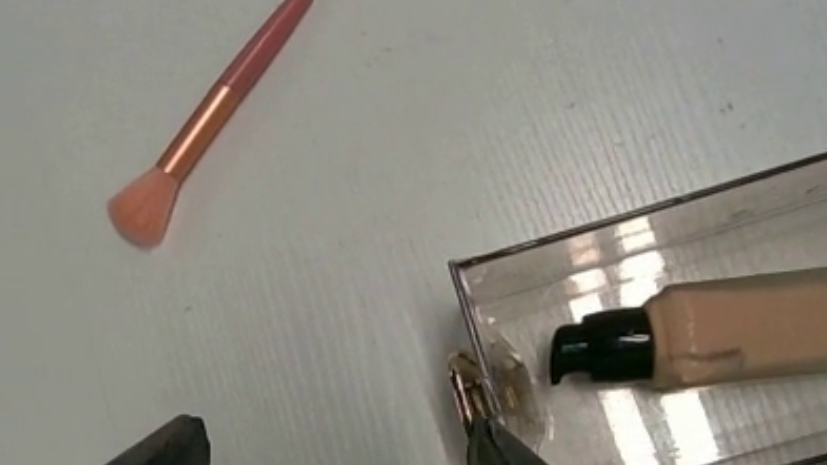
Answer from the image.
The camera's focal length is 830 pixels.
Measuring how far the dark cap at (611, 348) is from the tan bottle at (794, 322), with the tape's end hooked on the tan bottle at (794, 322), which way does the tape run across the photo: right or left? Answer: left
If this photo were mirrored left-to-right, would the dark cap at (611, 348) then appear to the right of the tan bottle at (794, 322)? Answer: yes
